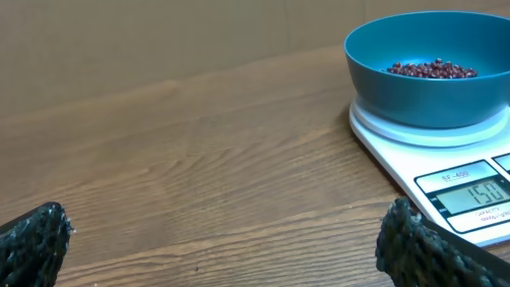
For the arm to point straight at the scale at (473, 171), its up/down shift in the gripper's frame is 10.0 centimeters down.
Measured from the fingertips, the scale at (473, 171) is 27.6 centimeters away.
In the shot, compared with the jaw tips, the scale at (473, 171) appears higher.
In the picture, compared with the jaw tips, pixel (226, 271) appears lower.
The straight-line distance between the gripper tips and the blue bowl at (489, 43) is 38.4 centimeters.
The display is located 26.5 centimeters from the end effector's fingertips.
